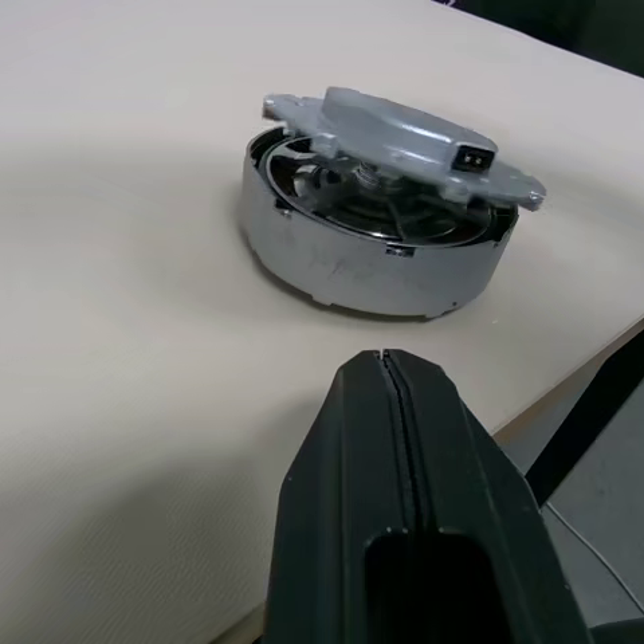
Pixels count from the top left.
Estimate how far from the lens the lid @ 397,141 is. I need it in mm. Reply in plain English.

Somewhere near 150mm.

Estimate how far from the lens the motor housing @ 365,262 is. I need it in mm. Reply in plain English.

Somewhere near 141mm.

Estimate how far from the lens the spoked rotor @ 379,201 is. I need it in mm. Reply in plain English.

Somewhere near 149mm.

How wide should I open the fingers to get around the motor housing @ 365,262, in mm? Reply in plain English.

Around 80mm across.

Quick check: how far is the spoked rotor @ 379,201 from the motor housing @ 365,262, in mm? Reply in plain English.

Roughly 20mm in a straight line.

